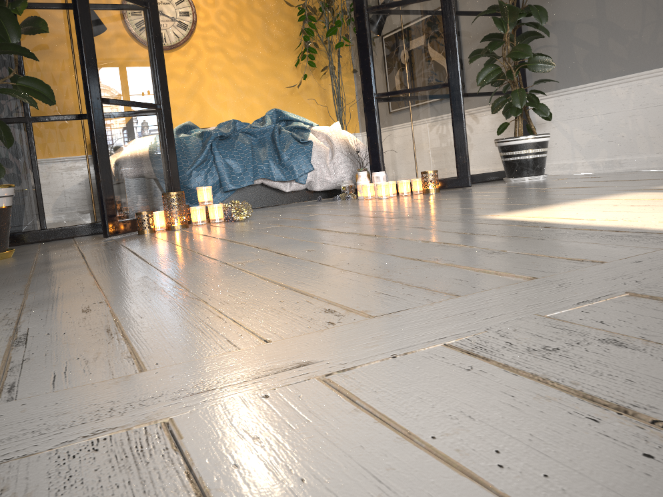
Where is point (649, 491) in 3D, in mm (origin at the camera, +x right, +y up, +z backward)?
(194, -148, -372)

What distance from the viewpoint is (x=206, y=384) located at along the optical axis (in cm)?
65

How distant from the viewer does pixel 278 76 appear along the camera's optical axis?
6302mm

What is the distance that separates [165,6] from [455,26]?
3.40 m

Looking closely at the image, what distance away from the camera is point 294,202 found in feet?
13.7

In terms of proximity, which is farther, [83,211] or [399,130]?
[399,130]

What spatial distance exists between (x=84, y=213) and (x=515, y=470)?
10.2 feet

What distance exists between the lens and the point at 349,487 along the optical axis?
0.41 m

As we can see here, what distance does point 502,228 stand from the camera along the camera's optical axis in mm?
1661

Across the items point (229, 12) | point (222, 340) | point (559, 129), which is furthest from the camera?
point (229, 12)

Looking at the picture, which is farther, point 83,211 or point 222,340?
point 83,211

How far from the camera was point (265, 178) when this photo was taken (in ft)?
13.0

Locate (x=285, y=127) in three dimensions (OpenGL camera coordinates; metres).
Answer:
(-0.35, 0.92, -4.42)

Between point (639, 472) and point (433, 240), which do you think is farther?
point (433, 240)

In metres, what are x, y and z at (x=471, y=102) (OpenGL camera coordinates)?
(1.00, 1.05, -4.17)

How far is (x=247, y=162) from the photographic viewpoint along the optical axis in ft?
12.8

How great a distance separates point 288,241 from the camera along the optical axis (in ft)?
6.26

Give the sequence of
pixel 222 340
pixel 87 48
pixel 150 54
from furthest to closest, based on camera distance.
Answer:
pixel 150 54
pixel 87 48
pixel 222 340

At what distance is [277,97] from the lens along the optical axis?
6319mm

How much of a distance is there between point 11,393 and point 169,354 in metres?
0.18

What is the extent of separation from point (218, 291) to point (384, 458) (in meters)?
0.79

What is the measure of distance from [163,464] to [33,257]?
82.6 inches

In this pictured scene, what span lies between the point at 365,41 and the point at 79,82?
175 centimetres
